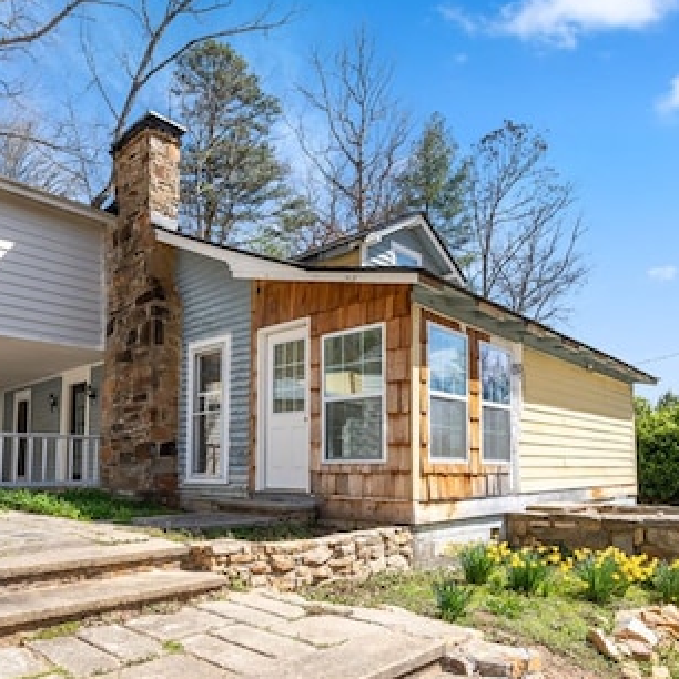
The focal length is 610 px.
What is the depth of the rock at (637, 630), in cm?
409.8
